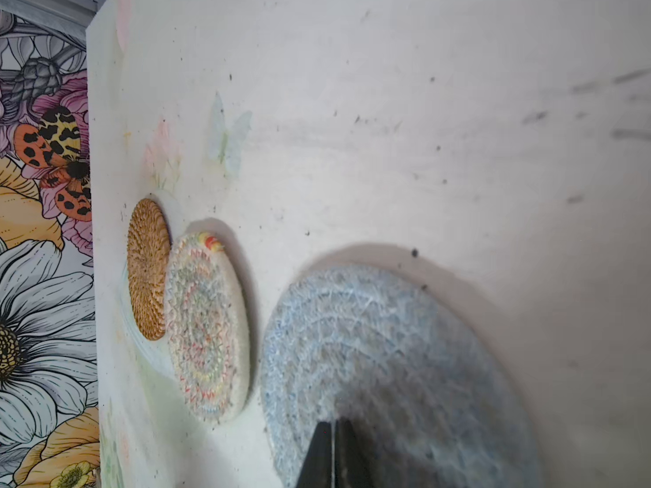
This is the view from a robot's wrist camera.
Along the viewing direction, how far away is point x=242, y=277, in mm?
148 millimetres
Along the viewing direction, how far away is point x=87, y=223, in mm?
495 millimetres
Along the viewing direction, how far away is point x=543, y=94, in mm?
62 millimetres
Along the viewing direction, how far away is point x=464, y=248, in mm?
72 millimetres
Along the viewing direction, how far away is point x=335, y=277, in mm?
97 millimetres
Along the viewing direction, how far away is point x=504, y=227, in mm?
66 millimetres
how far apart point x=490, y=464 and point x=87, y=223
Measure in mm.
609 millimetres
